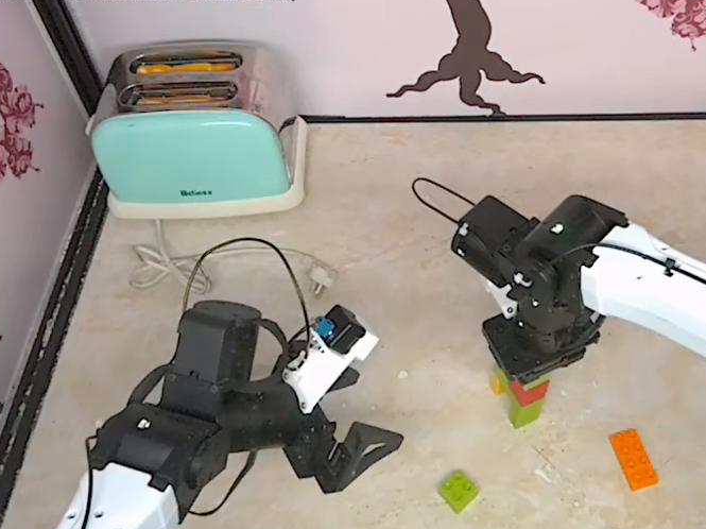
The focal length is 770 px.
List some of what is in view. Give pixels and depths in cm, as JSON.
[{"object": "green lego brick", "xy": [459, 491], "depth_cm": 85.3}, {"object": "orange lego brick", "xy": [638, 467], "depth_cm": 87.8}, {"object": "long green lego brick", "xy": [524, 417], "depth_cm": 90.4}, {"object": "mint green toaster", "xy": [201, 119], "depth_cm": 101.0}]
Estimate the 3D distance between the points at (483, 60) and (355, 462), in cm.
69.5
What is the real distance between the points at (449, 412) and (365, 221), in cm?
31.4
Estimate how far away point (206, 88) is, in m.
1.038
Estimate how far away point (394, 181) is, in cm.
117.9
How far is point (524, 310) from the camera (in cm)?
69.2
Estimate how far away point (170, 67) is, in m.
1.054
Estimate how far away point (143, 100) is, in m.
1.034
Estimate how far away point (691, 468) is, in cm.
88.1
